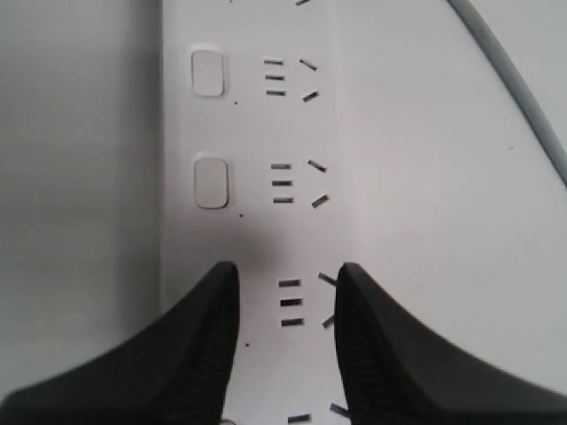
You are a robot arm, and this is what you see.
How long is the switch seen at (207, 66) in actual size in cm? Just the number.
1.7
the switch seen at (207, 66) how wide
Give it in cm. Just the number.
1.1
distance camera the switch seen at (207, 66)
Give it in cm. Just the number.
16.1
